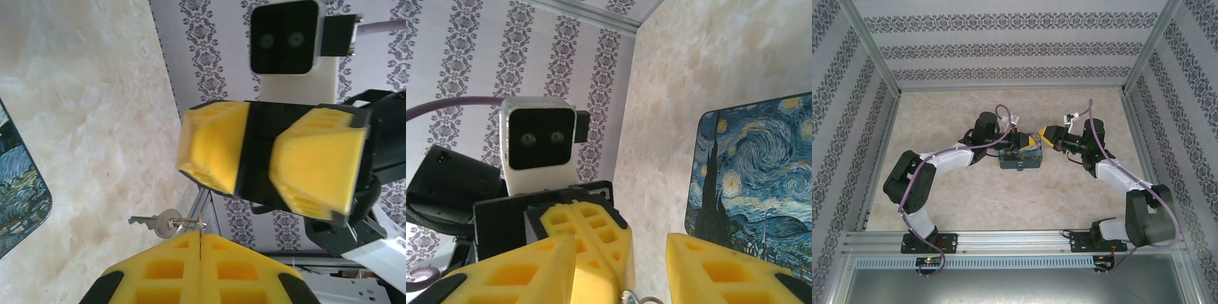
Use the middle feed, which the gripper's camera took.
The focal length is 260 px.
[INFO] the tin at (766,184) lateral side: Right.
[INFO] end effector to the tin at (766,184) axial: 8.7 centimeters.
